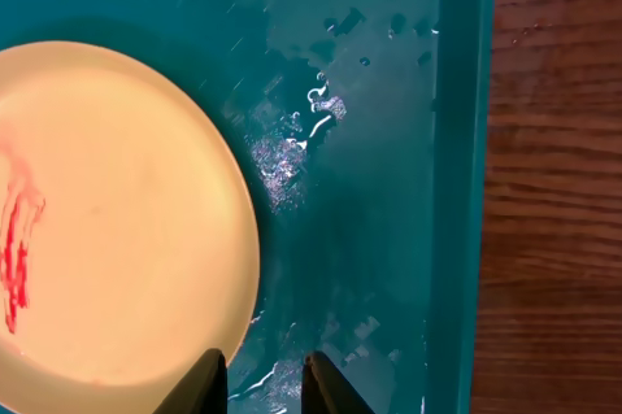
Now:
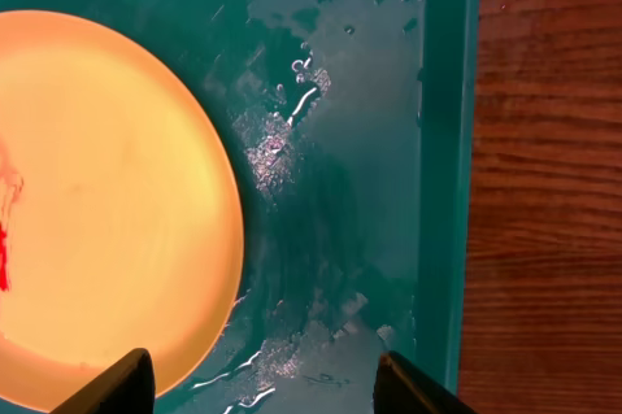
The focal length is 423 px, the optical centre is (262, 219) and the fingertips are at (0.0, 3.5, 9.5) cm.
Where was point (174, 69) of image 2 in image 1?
[194, 96]
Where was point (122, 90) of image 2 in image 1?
[143, 116]
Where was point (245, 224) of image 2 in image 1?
[261, 248]
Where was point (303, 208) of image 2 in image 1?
[317, 232]
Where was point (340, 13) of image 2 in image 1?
[356, 46]
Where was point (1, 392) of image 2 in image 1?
[16, 407]
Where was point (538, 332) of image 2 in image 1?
[550, 360]
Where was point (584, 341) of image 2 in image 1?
[597, 370]
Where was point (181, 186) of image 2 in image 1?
[198, 209]
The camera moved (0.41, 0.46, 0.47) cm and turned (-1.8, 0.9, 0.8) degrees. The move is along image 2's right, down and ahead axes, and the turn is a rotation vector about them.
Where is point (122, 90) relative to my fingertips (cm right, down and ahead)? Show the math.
Match in image 1: (143, 116)
Lens distortion: small
Corrected for the turn = (143, 116) rotated by (1.8, -0.9, -0.8) degrees = (133, 103)
Parallax in y = 103 − 90 = 13 px
Pixels from centre = 103 − 219 = -116 px
Depth = (focal length × move down − pixels from centre × move ahead) ÷ parallax = (423 × 0.46 − (-116) × 0.47) ÷ 13 = (194.58 − (-54.52)) ÷ 13 = 249.1 ÷ 13 = 19.2 cm
Right of the camera = (x − centre x) × depth ÷ focal length = (122 − 262) × 19.2 ÷ 423 = -6.4 cm
Down from the camera = (y − centre y) × depth ÷ focal length = (90 − 219) × 19.2 ÷ 423 = -5.9 cm
From the fingertips = (right, down, depth) − fingertips = (-6.4, -5.9, 19.2) − (0.0, 3.5, 9.5) = (-6.4, -9.4, 9.7) cm
Between the fingers? no
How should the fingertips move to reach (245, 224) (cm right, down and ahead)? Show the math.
Match in image 1: (261, 248)
Lens distortion: small, but the shift is too small to rely on once the turn is undone
Depth by eye ≈ 19.5 cm
Right of the camera = (x − centre x) × depth ÷ focal length = (245 − 262) × 19.5 ÷ 423 = -0.8 cm
Down from the camera = (y − centre y) × depth ÷ focal length = (224 − 219) × 19.5 ÷ 423 = 0.2 cm
From the fingertips = (right, down, depth) − fingertips = (-0.8, 0.2, 19.5) − (0.0, 3.5, 9.5) = (-0.8, -3.3, 10.0) cm
Between the fingers? no
